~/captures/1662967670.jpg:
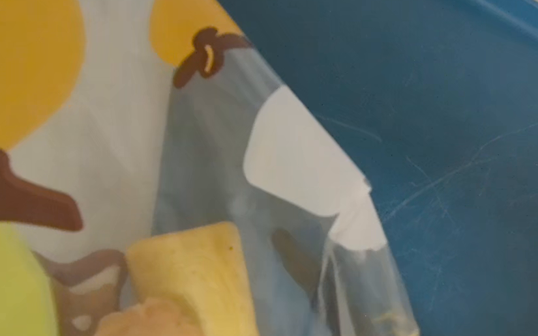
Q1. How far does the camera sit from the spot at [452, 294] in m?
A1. 0.196m

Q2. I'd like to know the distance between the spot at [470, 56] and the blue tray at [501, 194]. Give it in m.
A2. 0.067m

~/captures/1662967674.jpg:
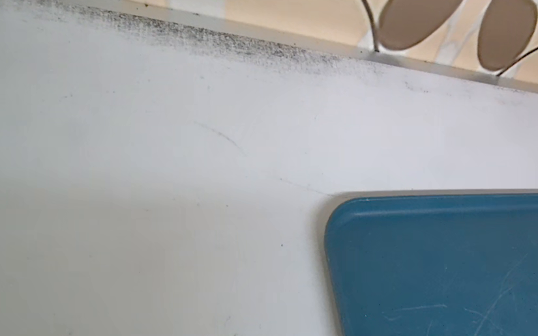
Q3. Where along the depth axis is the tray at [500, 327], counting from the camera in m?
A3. 0.279m

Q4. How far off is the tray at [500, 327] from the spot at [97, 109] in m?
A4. 0.311m

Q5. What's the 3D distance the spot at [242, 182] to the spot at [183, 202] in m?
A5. 0.041m

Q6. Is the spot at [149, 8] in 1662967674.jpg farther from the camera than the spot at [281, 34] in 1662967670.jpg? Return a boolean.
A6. true

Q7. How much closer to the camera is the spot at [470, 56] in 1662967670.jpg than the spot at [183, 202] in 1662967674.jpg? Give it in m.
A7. 0.095m

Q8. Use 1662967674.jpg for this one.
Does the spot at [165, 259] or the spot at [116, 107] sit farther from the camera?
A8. the spot at [116, 107]

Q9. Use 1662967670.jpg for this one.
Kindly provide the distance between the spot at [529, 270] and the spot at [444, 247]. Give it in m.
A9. 0.062m

